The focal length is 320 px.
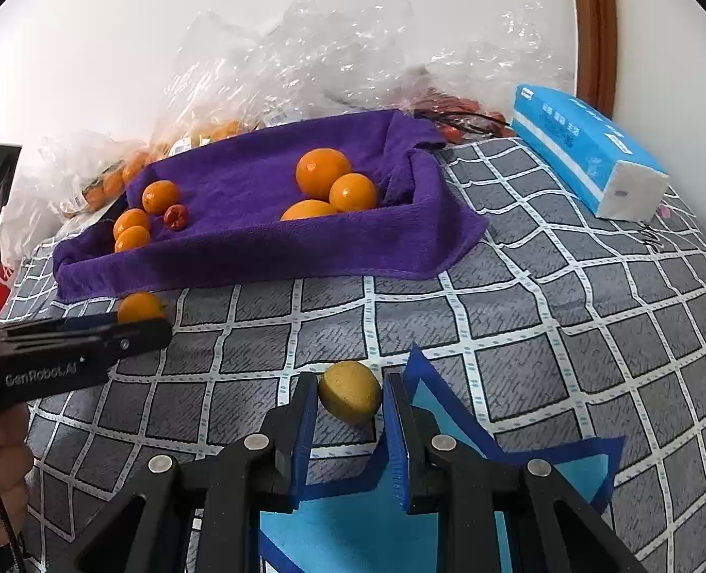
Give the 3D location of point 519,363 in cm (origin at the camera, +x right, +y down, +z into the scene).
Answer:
(7.4, 3.3, 12.4)

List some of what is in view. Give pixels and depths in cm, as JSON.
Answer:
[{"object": "blue tissue pack", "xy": [585, 156], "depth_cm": 18.0}, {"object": "small yellow fruit", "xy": [349, 392], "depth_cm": 10.7}]

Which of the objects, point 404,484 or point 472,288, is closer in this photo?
point 404,484

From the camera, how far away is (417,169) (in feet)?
0.658

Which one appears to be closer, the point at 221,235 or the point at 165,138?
the point at 221,235

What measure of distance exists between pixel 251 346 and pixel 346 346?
0.171ft

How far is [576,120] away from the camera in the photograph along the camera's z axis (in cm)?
18.4

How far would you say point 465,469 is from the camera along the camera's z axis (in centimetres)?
6.3

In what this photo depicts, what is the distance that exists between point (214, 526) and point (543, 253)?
0.650 ft

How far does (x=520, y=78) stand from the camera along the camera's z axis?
0.312 metres

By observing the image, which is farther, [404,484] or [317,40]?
[317,40]

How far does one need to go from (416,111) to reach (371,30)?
108mm

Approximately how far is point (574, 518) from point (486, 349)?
9.3 cm

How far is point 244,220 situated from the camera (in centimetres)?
24.4

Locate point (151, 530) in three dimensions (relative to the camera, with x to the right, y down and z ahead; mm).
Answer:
(-40, 47, 39)

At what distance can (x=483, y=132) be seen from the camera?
29.6 cm

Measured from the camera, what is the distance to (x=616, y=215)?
0.597 ft

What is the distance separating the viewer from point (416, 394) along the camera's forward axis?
0.423ft
